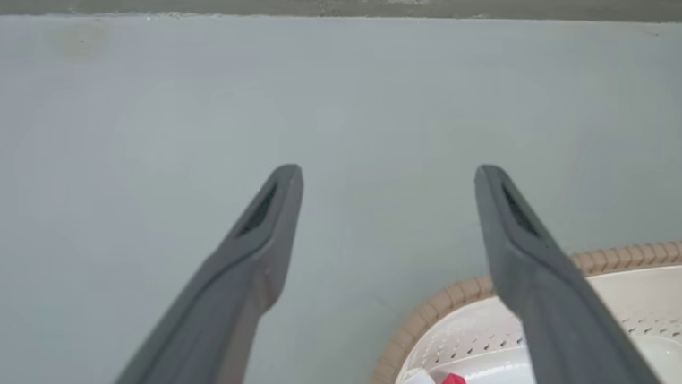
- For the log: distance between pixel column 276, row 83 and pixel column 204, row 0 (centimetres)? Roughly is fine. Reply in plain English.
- Around 12 cm.
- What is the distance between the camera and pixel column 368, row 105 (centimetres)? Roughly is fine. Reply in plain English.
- 42 cm, roughly.
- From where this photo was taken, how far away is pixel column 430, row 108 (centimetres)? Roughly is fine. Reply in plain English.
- It's 41 cm away.
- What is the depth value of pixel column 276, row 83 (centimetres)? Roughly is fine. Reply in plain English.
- 43 cm, roughly.
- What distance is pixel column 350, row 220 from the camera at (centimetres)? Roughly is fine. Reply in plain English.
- 37 cm.
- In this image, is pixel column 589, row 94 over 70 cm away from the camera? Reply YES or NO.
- NO
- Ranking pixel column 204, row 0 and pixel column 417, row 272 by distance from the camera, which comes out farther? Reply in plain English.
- It would be pixel column 204, row 0.
